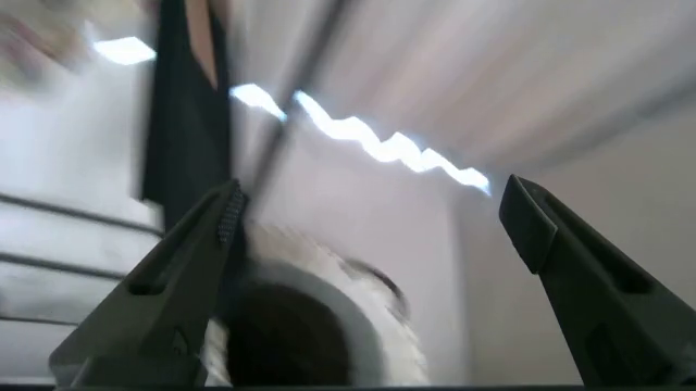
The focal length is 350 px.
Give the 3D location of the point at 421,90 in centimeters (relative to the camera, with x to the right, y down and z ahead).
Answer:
(25.5, -35.0, 118.0)

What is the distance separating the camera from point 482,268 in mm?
1386

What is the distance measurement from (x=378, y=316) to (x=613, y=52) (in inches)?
37.49

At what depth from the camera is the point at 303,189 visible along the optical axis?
4.184ft

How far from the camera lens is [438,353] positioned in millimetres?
1279

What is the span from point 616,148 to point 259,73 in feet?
3.776

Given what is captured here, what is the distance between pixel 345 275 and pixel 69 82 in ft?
3.475

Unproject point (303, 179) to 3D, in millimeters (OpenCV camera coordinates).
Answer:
(-151, -55, 1286)

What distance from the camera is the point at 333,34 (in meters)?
1.016

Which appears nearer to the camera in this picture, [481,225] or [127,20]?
[127,20]

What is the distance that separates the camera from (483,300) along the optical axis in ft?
4.392

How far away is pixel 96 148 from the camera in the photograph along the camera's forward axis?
3.433 ft

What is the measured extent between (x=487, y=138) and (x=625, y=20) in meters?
0.553

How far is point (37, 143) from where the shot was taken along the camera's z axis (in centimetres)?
98.8

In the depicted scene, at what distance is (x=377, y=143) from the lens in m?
1.450

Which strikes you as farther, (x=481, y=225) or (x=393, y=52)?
(x=481, y=225)

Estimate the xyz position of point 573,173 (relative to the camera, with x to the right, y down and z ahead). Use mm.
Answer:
(762, -72, 1163)

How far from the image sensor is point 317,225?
4.099 ft

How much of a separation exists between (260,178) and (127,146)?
1.363ft

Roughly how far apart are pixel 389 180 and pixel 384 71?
0.464 metres

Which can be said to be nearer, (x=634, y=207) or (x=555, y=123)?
(x=634, y=207)
